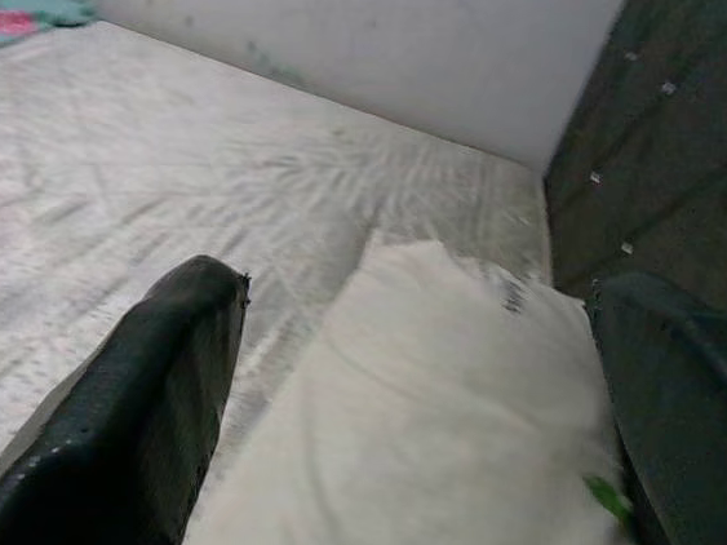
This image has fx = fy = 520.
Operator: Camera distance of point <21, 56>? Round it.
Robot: 110 cm.
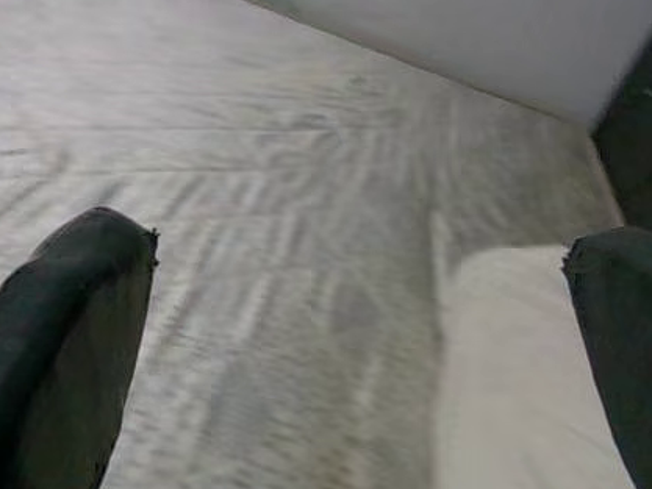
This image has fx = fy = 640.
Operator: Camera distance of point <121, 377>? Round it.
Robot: 9 cm.
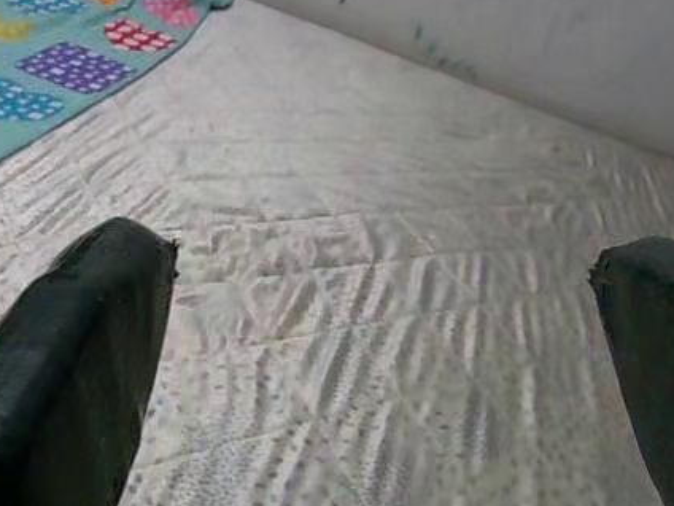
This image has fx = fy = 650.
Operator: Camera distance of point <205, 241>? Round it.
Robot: 72 cm.
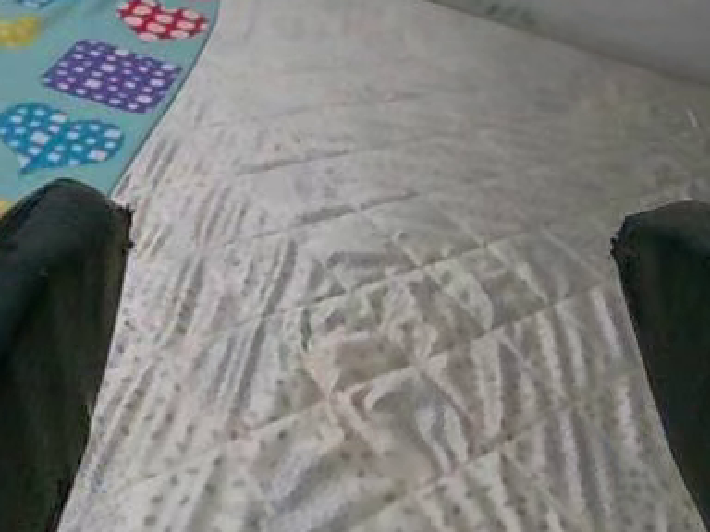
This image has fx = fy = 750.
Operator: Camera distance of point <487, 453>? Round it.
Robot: 59 cm.
